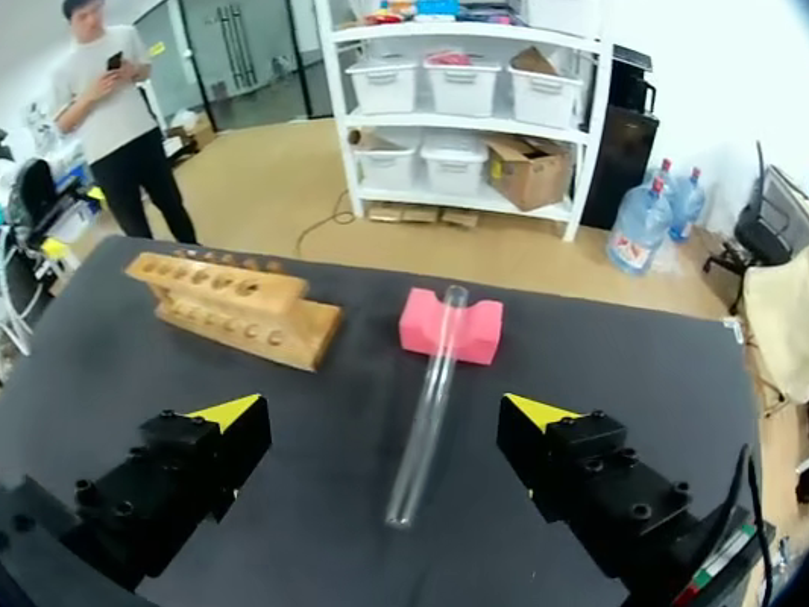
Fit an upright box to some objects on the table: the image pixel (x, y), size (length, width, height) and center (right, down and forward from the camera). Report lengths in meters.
- wooden test tube rack: [267, 316], [0.242, 0.064, 0.087], [-0.187, 0.007, 0.274] m

